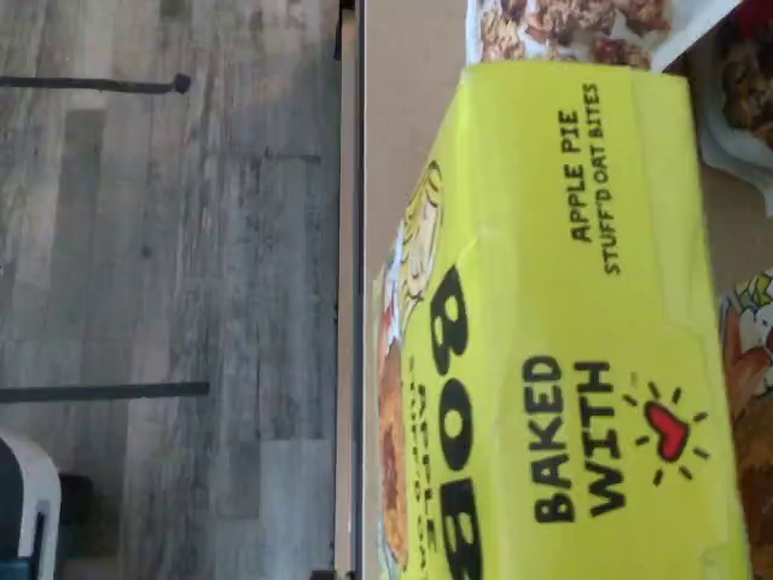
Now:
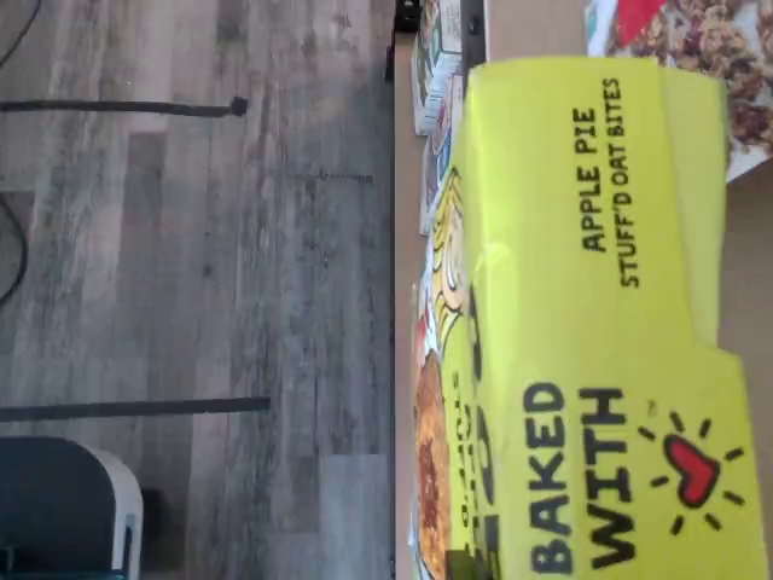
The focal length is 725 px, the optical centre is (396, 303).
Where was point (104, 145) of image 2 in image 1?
[41, 122]
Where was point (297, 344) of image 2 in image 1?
[239, 328]
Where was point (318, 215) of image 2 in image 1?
[262, 196]
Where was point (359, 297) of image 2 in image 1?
[304, 280]
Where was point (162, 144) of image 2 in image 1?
[101, 122]
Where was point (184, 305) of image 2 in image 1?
[121, 287]
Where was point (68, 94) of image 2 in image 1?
[3, 70]
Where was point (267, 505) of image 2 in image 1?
[205, 492]
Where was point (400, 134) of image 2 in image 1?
[347, 114]
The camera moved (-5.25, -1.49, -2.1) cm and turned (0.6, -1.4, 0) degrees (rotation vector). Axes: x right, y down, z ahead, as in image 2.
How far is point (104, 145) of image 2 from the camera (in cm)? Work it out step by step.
In image 1: (41, 122)
Lens distortion: small
Corrected for the turn = (41, 122) rotated by (-0.6, 1.4, 0) degrees = (64, 132)
Disparity in x = 64 - 104 = -40 px
Pixels from centre = 64 - 396 = -332 px
Depth = (focal length · move right - pixels from centre · move ahead) / disparity = (725 · (-5.25) - (-332) · (-2.1)) / (-40) = (-3806.25 - 697.2) / (-40) = -4503.45 / (-40) = 112.6 cm
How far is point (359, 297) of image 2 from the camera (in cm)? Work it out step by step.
In image 1: (304, 280)
Lens distortion: small
Corrected for the turn = (304, 280) rotated by (-0.6, 1.4, 0) degrees = (322, 288)
Disparity in x = 322 - 359 = -37 px
Pixels from centre = 322 - 396 = -74 px
Depth = (focal length · move right - pixels from centre · move ahead) / disparity = (725 · (-5.25) - (-74) · (-2.1)) / (-37) = (-3806.25 - 155.4) / (-37) = -3961.65 / (-37) = 107.1 cm
